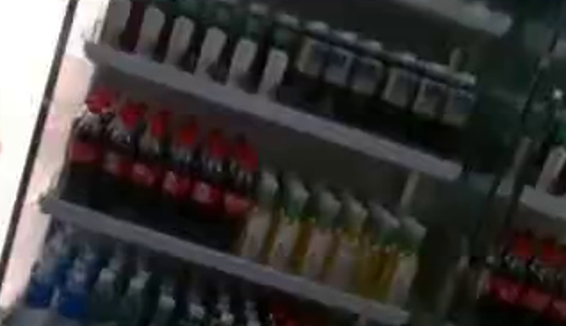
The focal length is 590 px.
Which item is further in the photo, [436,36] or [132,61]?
[436,36]

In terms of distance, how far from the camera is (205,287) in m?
1.473

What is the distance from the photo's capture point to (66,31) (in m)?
1.130

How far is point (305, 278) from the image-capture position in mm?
1368

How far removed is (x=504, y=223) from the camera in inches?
50.14

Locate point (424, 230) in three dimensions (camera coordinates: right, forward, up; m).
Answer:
(0.320, 1.408, -0.158)

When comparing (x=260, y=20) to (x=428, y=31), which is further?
(x=428, y=31)

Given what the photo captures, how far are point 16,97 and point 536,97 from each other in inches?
57.75

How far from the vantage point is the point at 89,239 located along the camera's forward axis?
1.477 m

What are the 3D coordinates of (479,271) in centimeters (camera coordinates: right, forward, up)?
(40.1, 127.1, -22.6)

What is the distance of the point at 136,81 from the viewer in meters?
1.569

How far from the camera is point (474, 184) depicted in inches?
52.76

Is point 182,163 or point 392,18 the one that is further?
point 392,18

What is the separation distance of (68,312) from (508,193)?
3.241ft

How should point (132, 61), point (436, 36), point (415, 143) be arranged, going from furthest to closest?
1. point (436, 36)
2. point (415, 143)
3. point (132, 61)

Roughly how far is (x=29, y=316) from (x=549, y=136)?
4.173 ft

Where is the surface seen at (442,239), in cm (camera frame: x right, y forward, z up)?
(35.5, 138.8, -17.6)

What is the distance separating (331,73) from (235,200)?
0.355 metres

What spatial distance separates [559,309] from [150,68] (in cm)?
110.4

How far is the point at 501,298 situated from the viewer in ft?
4.740

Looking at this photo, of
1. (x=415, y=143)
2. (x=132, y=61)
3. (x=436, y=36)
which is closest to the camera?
(x=132, y=61)

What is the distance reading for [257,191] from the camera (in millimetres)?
1347

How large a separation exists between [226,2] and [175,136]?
1.051 feet
